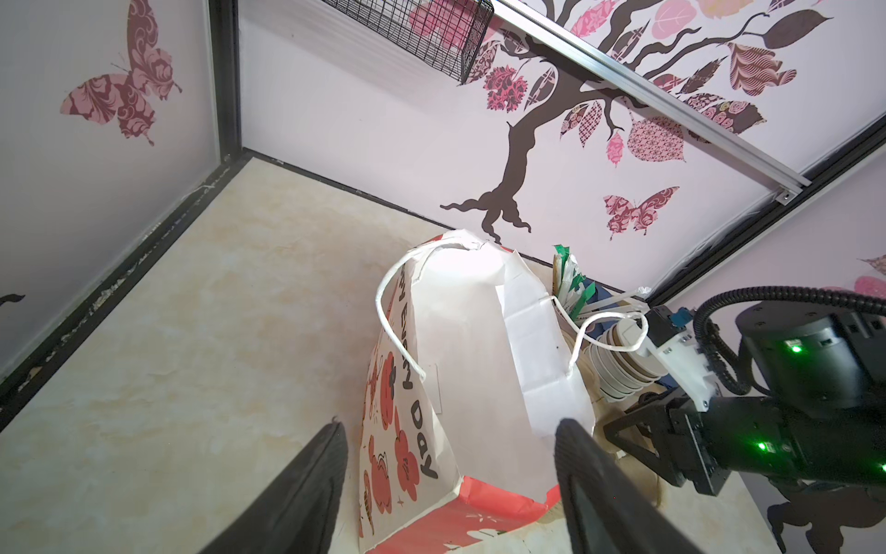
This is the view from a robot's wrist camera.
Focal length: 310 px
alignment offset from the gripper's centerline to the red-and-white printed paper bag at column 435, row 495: 6 millimeters left; 101 millimeters down
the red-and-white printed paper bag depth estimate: 176 millimeters
